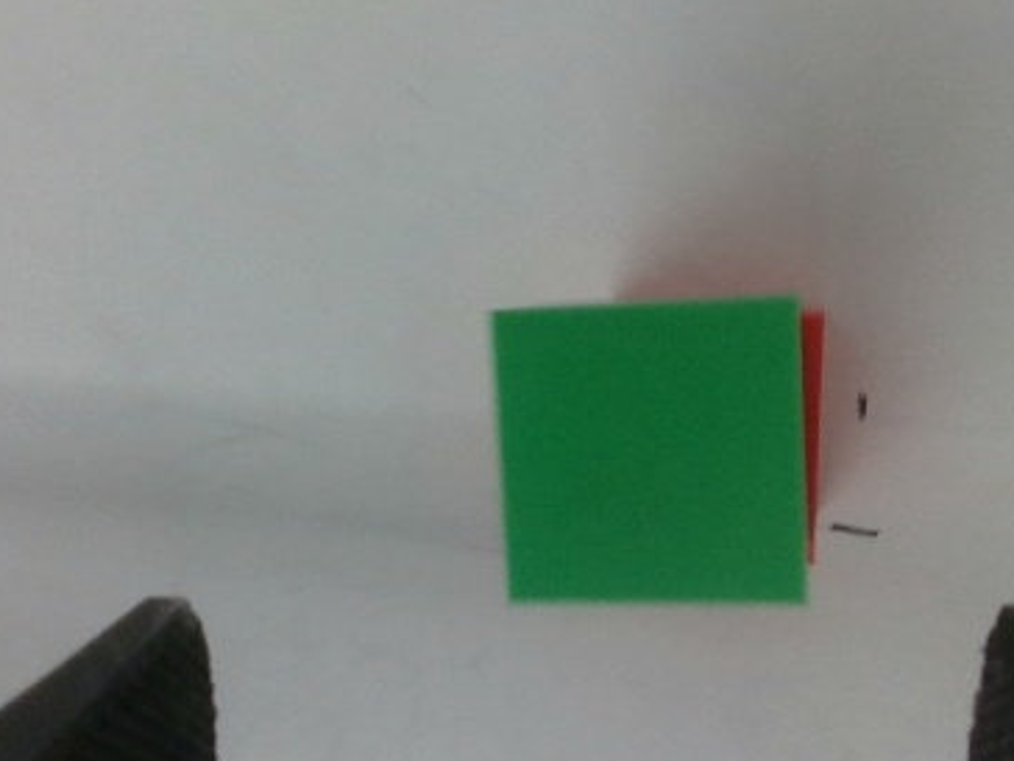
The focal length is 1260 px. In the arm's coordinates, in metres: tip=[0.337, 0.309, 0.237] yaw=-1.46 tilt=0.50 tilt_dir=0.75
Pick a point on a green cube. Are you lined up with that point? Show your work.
Green cube: at (653, 455)
Going straight down, the gripper lands at: (745, 566)
Error right in the picture ≈ -0.016 m
Error up in the picture ≈ 0.019 m
Picture right, in the arm's axes = (cos(yaw), sin(yaw)) = (cos(-1.46), sin(-1.46)) = (0.111, -0.994)
Picture up, in the arm's axes = (-sin(yaw), cos(yaw)) = (0.994, 0.111)
Move = error right × picture right + error up × picture up = -0.016 × (0.111, -0.994) + 0.019 × (0.994, 0.111) = (0.017, 0.018) m
Target = tip + move = (0.337, 0.309) + (0.017, 0.018) = (0.354, 0.327) m
Length of the move = √(0.017² + 0.018²) = 0.025 m
Lined up (within 0.02 m)? 0.025 ≥ 0.02, so no
